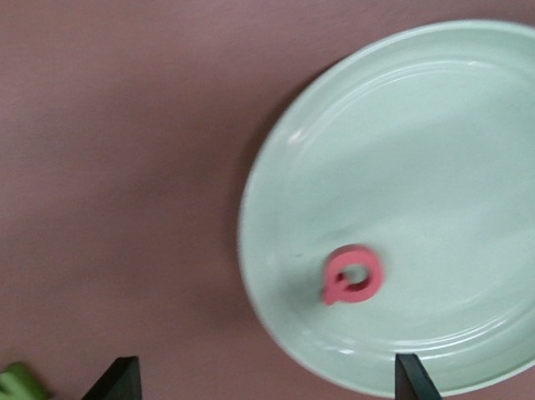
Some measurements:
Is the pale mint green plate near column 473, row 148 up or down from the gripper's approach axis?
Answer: up
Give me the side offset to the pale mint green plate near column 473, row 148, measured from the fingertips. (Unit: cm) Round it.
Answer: right by 10 centimeters
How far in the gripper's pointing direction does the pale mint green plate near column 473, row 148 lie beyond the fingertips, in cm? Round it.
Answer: 6 centimeters
